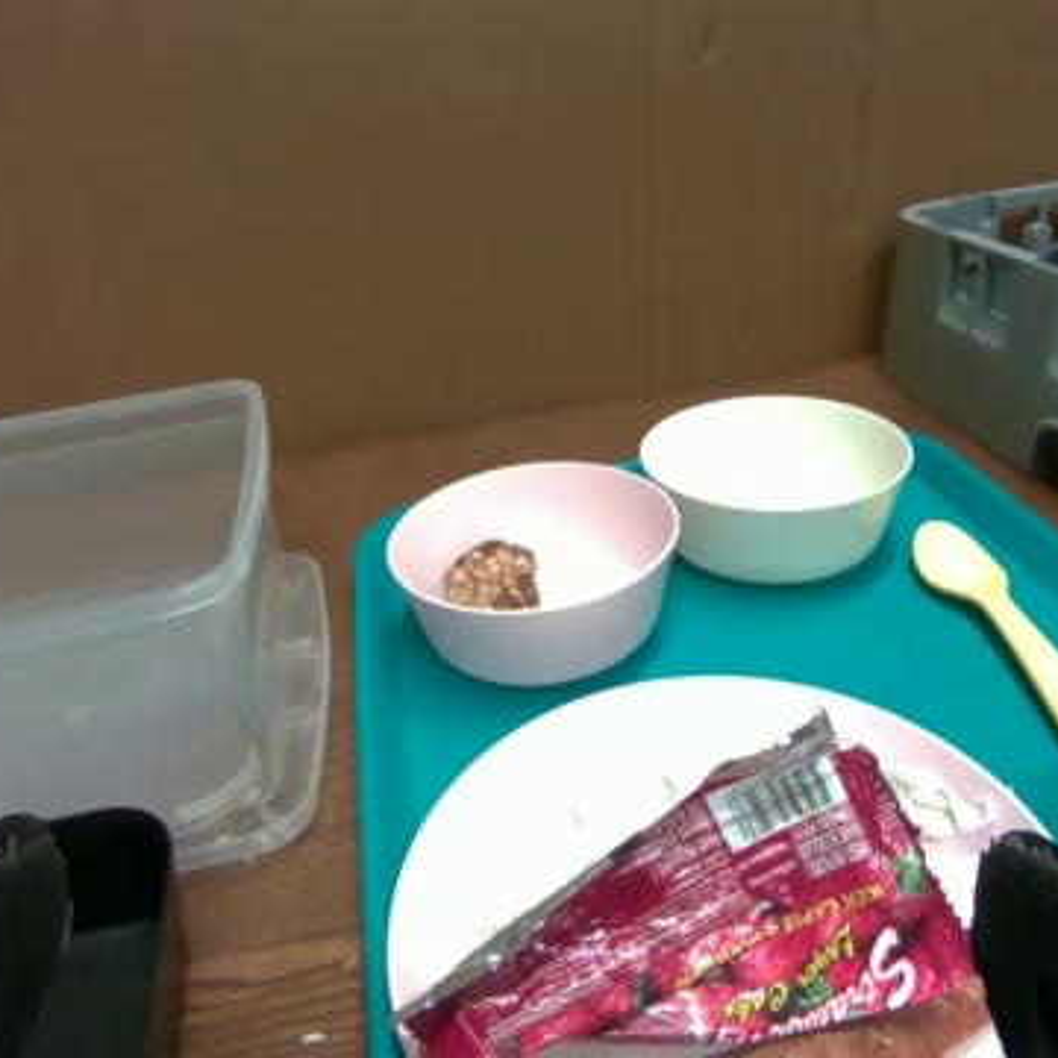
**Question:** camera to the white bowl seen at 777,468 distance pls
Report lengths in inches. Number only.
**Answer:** 18.7

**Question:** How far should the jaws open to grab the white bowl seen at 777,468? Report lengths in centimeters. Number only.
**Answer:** 9.3

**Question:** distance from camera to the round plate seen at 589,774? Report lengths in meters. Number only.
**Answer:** 0.308

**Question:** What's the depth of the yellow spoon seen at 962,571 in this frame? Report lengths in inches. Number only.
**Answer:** 15.3

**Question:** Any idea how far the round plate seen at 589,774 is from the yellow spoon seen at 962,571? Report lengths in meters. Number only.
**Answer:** 0.187

